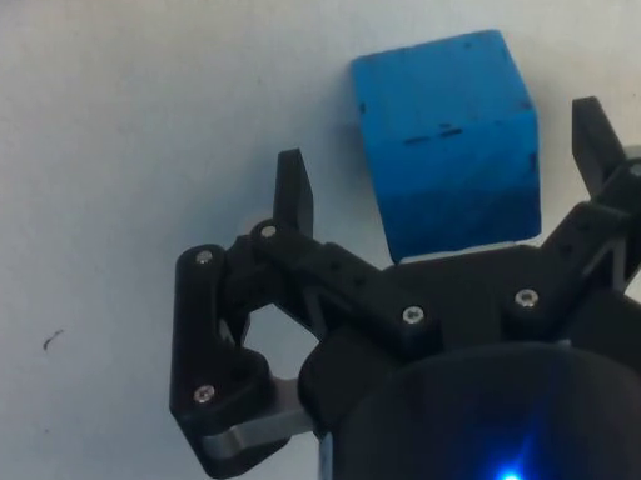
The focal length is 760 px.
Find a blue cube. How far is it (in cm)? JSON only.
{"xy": [447, 111], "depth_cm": 21.9}
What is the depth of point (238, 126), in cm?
26.6
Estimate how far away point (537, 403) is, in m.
0.111
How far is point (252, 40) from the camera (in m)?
0.245
